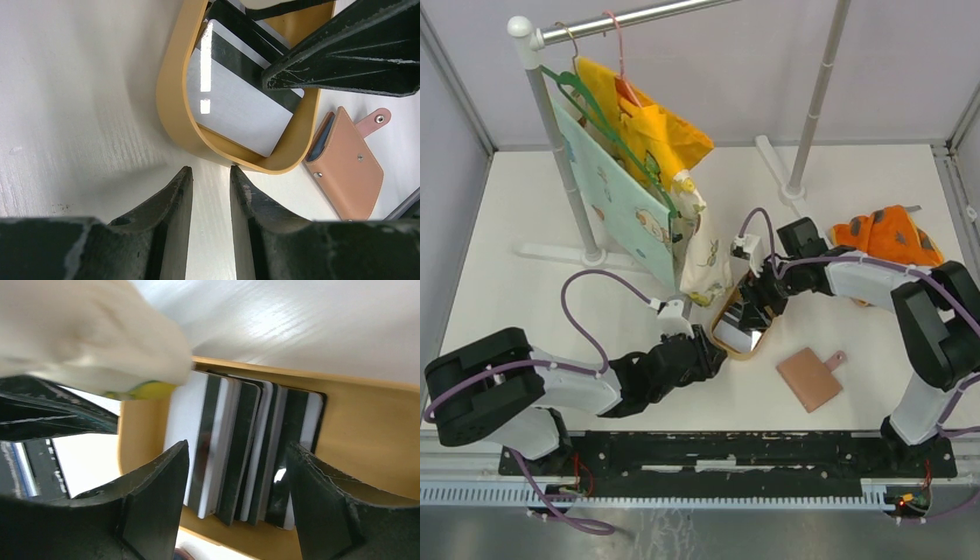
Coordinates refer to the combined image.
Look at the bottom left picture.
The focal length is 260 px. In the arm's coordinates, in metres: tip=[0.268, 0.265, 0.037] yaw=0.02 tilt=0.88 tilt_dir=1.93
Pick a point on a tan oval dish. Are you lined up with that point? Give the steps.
Tan oval dish: pixel (406, 433)
Where the gripper would land if lowered straight down: (238, 444)
Gap right in the picture ≈ 0.089 m
Gap up in the picture ≈ 0.008 m
Picture right, in the arm's axes = (cos(yaw), sin(yaw)) = (cos(0.02), sin(0.02)) = (1.000, 0.020)
Picture up, in the arm's axes = (-sin(yaw), cos(yaw)) = (-0.020, 1.000)
Move = gap right × picture right + gap up × picture up = 0.089 × (1.000, 0.020) + 0.008 × (-0.020, 1.000) = (0.089, 0.010) m
Goal = tip + move = (0.268, 0.265) + (0.089, 0.010) = (0.357, 0.275) m
Distance to move = √(0.089² + 0.010²) = 0.090 m
Lined up (within 0.02 m)? 0.090 ≥ 0.02, so no
